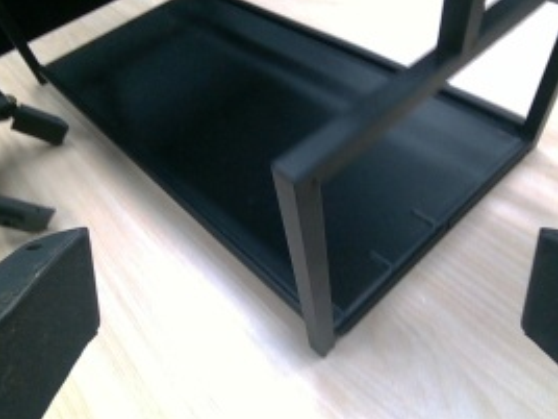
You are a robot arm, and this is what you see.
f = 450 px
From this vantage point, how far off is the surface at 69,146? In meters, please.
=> 0.370
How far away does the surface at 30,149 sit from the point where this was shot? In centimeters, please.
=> 37.4
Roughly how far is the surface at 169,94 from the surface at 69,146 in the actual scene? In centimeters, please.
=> 9.4
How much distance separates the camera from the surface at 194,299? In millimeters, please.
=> 267
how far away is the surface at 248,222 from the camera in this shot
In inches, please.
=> 10.7
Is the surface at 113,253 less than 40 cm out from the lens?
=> Yes
